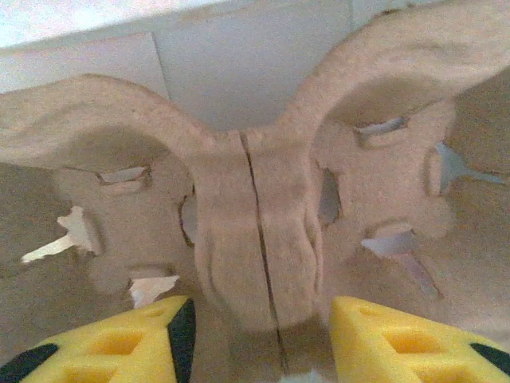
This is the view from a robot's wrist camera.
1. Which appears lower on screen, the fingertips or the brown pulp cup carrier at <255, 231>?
the fingertips
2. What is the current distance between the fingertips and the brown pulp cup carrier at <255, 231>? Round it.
3 centimeters
